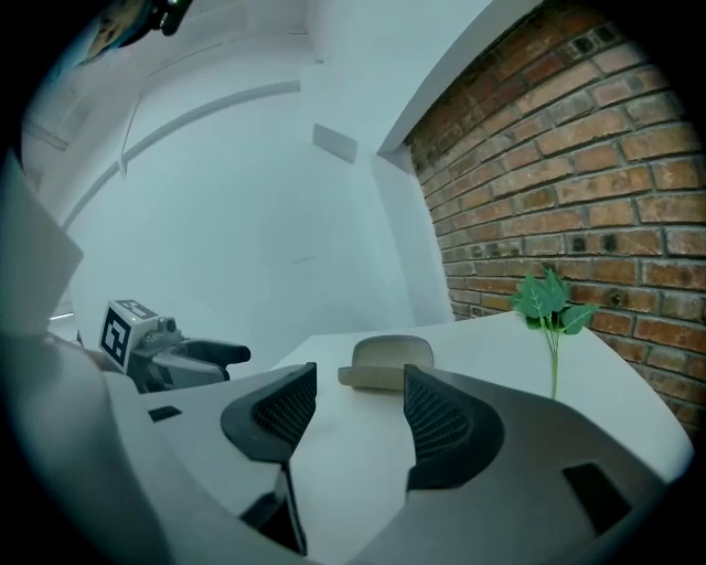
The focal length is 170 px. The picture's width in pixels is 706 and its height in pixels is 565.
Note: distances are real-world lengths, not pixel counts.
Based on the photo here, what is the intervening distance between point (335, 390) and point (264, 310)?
0.515 m

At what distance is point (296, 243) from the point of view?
68.7cm

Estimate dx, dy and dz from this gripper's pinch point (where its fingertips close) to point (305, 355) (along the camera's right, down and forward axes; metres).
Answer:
(-0.149, 0.185, 0.388)

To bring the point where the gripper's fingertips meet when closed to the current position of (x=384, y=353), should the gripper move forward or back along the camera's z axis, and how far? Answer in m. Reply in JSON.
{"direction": "forward", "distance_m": 0.210}

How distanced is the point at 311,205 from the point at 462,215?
0.611 metres

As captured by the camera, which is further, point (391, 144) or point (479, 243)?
point (391, 144)

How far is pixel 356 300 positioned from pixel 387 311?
0.165m

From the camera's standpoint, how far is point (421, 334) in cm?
41.3

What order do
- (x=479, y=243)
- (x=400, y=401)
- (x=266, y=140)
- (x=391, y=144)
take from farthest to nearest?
1. (x=266, y=140)
2. (x=391, y=144)
3. (x=479, y=243)
4. (x=400, y=401)

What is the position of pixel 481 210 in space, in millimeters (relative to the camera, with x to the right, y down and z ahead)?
(402, -225, 426)

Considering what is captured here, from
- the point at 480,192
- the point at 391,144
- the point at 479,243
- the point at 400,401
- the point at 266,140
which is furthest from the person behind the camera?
the point at 266,140

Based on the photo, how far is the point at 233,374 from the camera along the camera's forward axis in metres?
0.637

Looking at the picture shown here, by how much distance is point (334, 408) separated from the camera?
0.256 meters

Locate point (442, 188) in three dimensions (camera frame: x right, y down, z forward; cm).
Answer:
(33.6, -35.3, 53.8)

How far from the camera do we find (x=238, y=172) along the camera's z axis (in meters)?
0.609

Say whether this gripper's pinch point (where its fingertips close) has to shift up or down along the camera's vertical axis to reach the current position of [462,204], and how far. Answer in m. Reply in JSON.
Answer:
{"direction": "up", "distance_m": 0.318}

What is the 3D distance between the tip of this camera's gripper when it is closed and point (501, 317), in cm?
44.7

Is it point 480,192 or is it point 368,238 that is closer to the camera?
point 480,192

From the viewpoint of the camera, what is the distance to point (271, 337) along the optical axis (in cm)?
67.9

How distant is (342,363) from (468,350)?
0.294 meters

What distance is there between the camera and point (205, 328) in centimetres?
60.8

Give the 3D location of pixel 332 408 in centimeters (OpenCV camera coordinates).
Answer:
(-3.9, 23.1, 25.7)

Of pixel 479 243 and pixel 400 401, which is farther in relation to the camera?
pixel 479 243

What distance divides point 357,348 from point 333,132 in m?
0.831

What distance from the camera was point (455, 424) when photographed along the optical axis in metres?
0.049

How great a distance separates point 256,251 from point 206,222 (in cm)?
29.5

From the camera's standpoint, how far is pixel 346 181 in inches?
28.35
